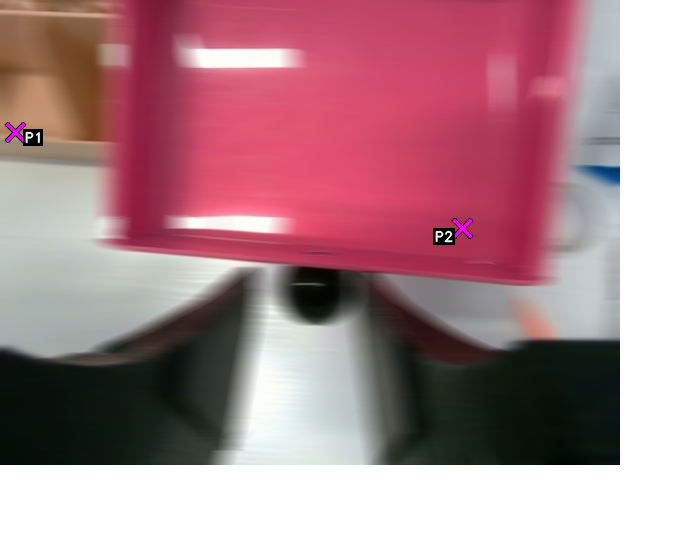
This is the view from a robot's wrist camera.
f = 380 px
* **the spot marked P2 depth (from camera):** 16.6 centimetres
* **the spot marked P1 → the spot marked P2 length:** 32.0 centimetres
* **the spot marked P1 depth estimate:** 28.1 centimetres
